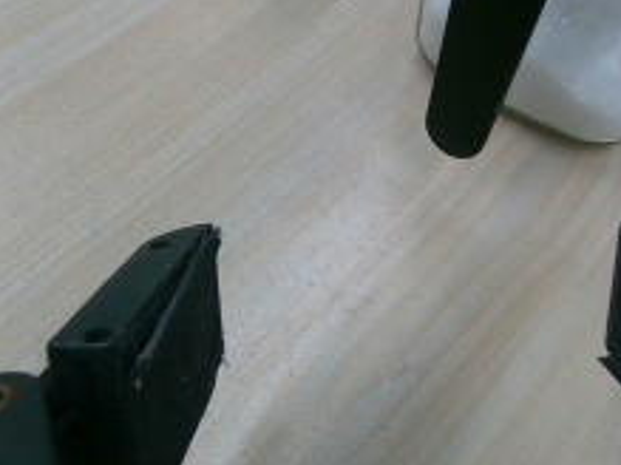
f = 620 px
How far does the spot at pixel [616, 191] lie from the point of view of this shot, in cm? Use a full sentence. Measured from the camera, the spot at pixel [616, 191] is 16 centimeters away.
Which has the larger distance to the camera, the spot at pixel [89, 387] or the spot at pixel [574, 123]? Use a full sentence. Comparing the spot at pixel [89, 387] with the spot at pixel [574, 123], the object at greater depth is the spot at pixel [574, 123].
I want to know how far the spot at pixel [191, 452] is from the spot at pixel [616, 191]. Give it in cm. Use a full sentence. distance from the spot at pixel [191, 452] to the spot at pixel [616, 191] is roughly 13 centimeters
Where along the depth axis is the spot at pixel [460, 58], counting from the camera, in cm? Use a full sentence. The camera sees the spot at pixel [460, 58] at a depth of 12 centimeters.
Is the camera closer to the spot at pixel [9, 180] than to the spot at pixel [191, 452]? No.
